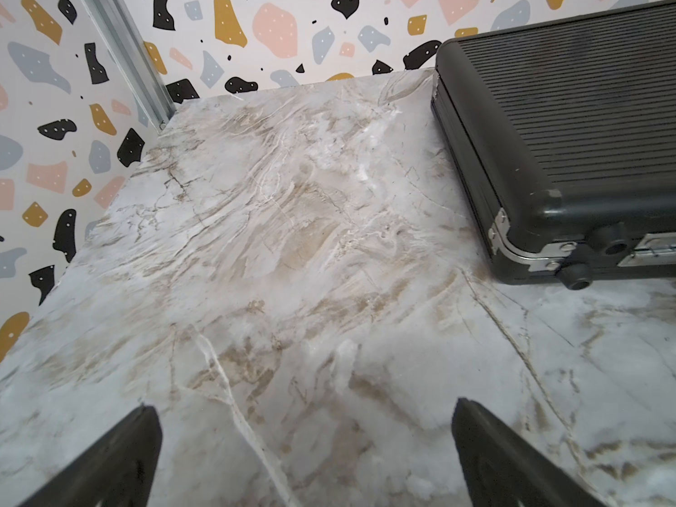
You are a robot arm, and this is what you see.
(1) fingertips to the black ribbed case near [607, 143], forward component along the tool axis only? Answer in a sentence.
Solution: Along where the gripper points, the separation between its tips and the black ribbed case near [607, 143] is 9.7cm.
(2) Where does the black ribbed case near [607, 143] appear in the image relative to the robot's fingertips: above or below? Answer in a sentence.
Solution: The black ribbed case near [607, 143] appears above the robot's fingertips in the image.
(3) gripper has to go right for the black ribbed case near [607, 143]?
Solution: yes
